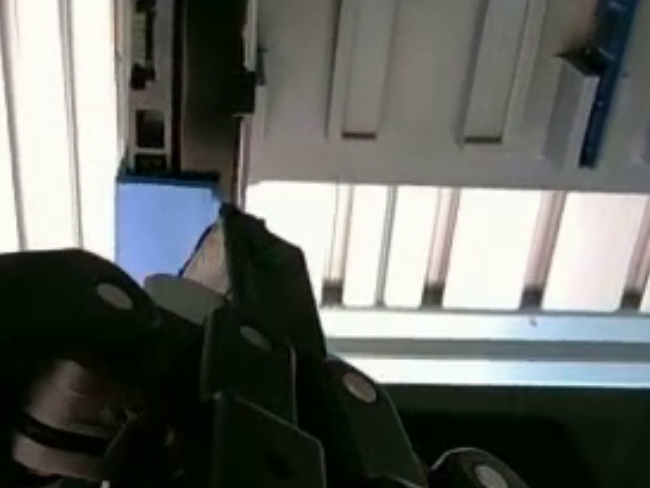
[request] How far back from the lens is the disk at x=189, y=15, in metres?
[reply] about 0.174 m
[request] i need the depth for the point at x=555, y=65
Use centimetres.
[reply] about 33.7 cm
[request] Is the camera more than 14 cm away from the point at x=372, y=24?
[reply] yes
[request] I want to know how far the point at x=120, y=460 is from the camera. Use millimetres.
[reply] about 110 mm
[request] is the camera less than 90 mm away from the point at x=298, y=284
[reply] no
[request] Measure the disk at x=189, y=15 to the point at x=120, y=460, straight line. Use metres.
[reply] about 0.093 m
